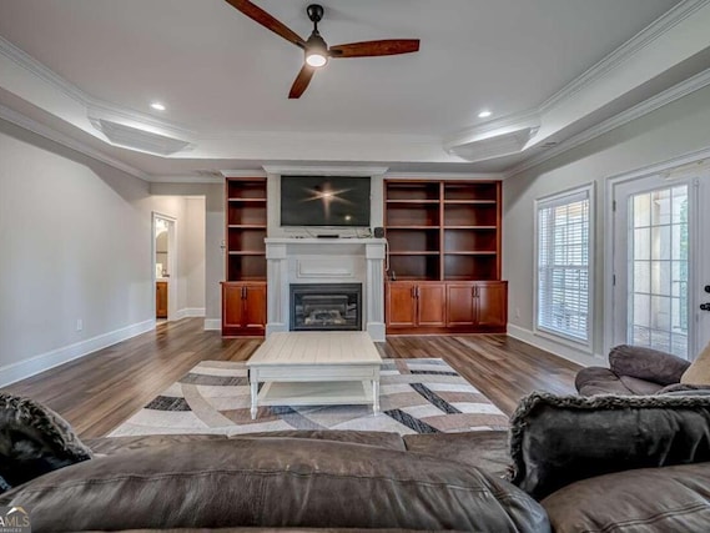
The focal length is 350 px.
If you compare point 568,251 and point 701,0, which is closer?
point 701,0

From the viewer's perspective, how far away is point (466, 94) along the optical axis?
3.59 metres

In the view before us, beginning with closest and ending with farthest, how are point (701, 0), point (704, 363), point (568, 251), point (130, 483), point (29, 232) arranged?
point (130, 483)
point (704, 363)
point (701, 0)
point (29, 232)
point (568, 251)

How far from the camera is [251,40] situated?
268 centimetres

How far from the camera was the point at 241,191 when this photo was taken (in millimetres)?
5802

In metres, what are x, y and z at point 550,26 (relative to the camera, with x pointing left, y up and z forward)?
(-1.42, 1.74, 2.55)

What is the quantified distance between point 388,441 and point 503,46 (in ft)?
9.90

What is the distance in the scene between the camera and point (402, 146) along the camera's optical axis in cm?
482

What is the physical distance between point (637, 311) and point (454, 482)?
3.74 meters

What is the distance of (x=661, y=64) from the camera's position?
8.53 ft

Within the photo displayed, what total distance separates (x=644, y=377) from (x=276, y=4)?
3.18 meters

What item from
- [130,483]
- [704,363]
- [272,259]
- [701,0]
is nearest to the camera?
[130,483]

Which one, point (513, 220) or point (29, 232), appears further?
point (513, 220)

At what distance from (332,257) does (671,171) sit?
3.83 metres

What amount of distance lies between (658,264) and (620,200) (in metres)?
0.74

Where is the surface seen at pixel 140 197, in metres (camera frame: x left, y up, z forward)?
(3.42, 1.09, 5.50)

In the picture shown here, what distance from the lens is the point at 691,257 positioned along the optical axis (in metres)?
2.79

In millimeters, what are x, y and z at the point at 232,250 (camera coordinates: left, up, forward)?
(2028, 269, 5738)

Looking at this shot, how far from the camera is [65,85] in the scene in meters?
3.31

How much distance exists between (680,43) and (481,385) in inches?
118

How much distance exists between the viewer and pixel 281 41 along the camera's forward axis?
8.87 ft

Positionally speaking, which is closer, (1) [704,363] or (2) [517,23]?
(1) [704,363]

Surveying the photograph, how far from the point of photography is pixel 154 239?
5.86m
